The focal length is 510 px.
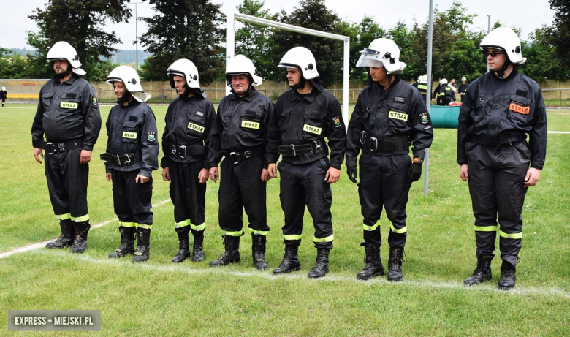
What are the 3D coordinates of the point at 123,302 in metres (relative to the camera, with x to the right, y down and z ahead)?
(-1.47, 1.21, 4.61)

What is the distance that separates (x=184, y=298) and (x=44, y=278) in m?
1.64

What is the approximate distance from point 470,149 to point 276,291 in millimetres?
2379

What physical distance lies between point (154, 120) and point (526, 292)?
4.37 metres

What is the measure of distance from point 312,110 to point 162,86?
51.6m

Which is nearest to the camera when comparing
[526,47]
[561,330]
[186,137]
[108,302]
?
[561,330]

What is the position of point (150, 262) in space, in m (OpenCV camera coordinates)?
(-1.57, 1.10, 5.91)

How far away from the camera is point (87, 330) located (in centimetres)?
413

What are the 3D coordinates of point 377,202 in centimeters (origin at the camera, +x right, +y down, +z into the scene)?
(96, 35, 527)

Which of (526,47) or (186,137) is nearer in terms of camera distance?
(186,137)

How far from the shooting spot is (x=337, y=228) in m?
7.36

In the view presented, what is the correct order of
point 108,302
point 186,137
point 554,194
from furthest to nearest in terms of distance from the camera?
point 554,194
point 186,137
point 108,302

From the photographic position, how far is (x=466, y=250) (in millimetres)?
6152

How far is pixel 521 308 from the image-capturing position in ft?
14.2

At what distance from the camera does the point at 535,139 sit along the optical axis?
4.83 m

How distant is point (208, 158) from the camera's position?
19.1ft

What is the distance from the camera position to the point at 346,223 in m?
7.61

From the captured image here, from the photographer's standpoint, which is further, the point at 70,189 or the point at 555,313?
the point at 70,189

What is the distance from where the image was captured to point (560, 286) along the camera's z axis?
484 centimetres

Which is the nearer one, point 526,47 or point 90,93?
point 90,93

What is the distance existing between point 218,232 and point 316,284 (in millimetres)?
2500

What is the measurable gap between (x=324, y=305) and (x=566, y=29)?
3048 centimetres

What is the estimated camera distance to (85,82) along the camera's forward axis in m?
6.46
